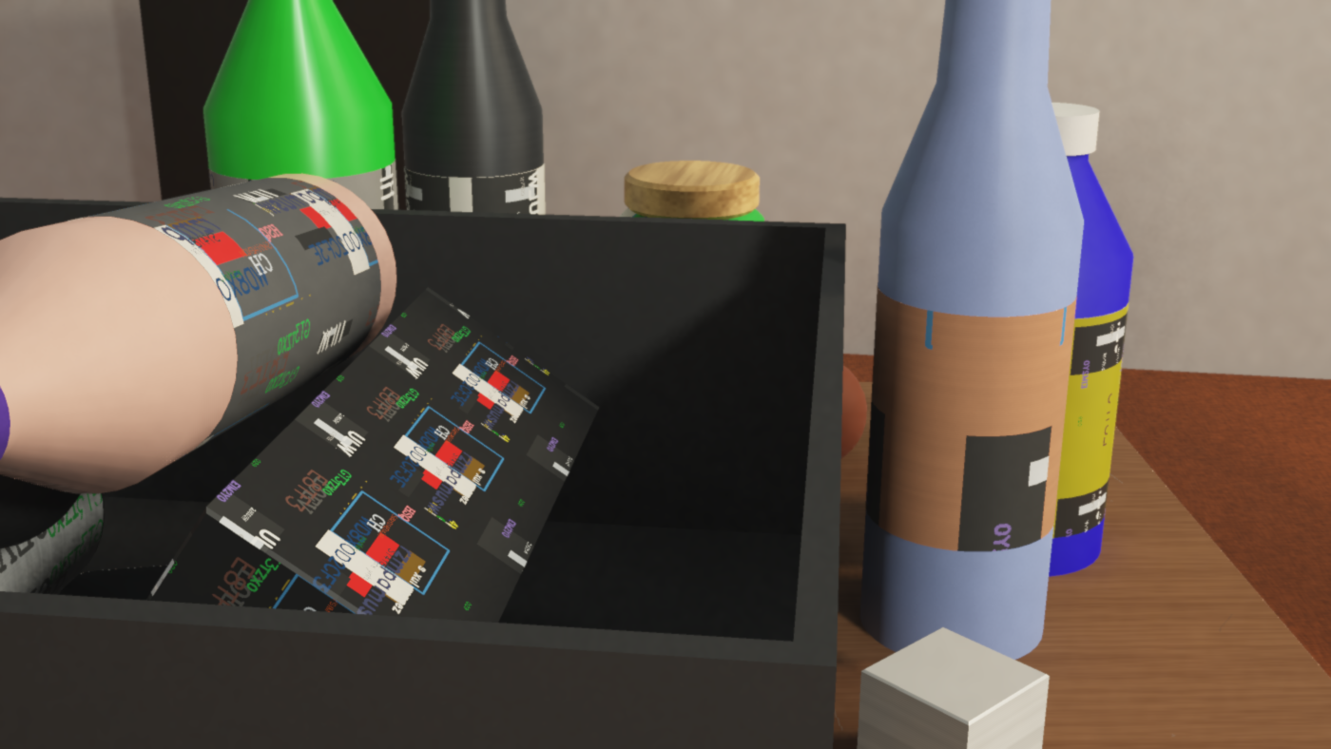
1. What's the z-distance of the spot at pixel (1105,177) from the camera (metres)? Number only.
3.297
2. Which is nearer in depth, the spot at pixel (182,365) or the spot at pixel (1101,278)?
spot at pixel (182,365)
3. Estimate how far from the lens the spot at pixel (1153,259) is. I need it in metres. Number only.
3.340
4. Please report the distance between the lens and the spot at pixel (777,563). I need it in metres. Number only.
0.520
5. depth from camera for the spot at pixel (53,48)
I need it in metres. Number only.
3.600
